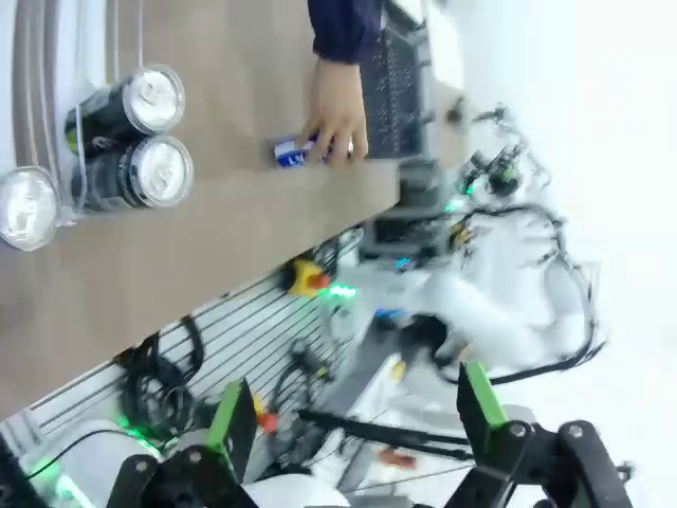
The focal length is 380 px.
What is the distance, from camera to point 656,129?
2.95 meters

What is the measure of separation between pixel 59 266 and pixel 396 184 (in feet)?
3.30

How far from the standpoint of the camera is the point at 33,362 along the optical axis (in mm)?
280

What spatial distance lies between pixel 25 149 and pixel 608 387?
4450 mm

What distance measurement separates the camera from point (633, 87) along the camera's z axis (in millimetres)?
2914

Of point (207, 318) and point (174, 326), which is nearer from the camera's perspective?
point (174, 326)

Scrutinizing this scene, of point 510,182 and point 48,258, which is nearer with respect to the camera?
point 48,258

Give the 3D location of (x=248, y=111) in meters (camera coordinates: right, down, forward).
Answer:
(-0.151, -0.250, 0.543)

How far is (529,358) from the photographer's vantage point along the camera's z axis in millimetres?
855

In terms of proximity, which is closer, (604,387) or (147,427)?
(147,427)

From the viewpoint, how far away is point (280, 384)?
3.048 ft

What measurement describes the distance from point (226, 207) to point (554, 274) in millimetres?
839

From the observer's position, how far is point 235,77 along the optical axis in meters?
0.51

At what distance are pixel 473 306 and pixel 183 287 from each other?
0.71 m

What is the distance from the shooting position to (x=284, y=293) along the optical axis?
36.06 inches

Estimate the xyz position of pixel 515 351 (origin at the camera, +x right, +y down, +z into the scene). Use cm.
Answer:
(42.3, 19.5, 87.6)

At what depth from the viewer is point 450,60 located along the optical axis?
2678mm

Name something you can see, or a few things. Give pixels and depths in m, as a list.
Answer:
- dispenser cans (162, 171): 0.263 m
- gripped blue can (288, 153): 0.619 m
